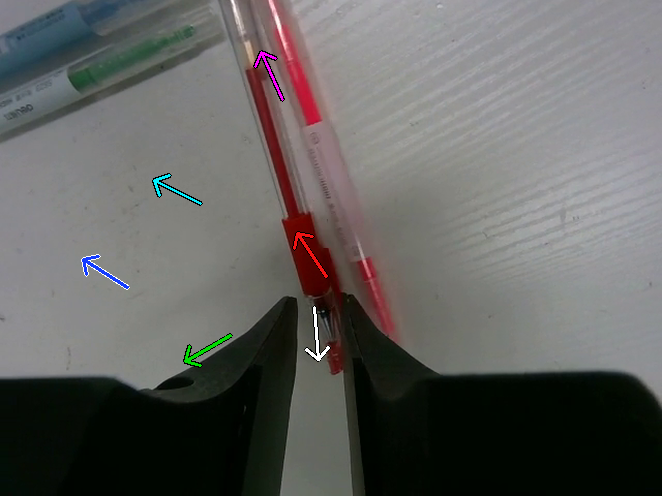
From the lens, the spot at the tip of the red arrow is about 14.6 cm away.
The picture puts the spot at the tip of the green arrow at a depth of 17.9 cm.
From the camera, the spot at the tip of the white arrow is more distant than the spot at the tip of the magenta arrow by 4.0 cm.
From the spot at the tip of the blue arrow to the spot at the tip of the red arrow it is 9.3 cm.
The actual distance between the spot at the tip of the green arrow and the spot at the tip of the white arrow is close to 5.9 cm.
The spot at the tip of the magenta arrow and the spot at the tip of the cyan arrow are 6.1 cm apart.
